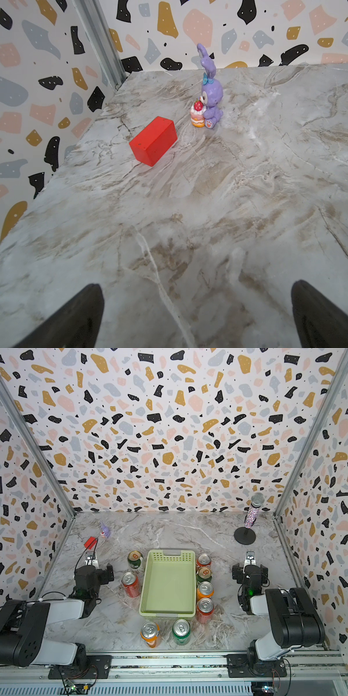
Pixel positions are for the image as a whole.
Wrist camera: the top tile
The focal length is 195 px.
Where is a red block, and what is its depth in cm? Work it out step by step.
Pixel: (152, 142)
Edge pixels: (136, 159), (173, 122)
Size in pixels = √((173 - 136)² + (159 - 122)²) = 52 px
True size ≈ 6.4 cm
Distance from the camera = focal length × true size / size in pixels = 195 × 6.4 / 52 = 24.0 cm
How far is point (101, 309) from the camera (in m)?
0.095
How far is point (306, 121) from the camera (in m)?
0.259
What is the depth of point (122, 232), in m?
0.197
